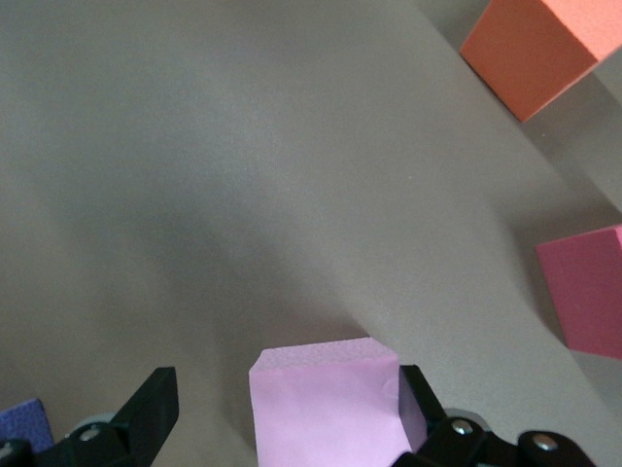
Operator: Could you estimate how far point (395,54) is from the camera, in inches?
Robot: Looking through the camera, point (395,54) is about 9.1in away.
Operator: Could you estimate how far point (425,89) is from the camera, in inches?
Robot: Looking through the camera, point (425,89) is about 9.0in away.
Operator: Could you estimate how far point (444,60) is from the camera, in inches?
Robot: Looking through the camera, point (444,60) is about 9.1in away.
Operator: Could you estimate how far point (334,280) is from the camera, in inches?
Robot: Looking through the camera, point (334,280) is about 8.2in away.
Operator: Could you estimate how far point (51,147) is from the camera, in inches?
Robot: Looking through the camera, point (51,147) is about 8.6in away.
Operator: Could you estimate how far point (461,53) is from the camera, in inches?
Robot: Looking through the camera, point (461,53) is about 9.1in away.
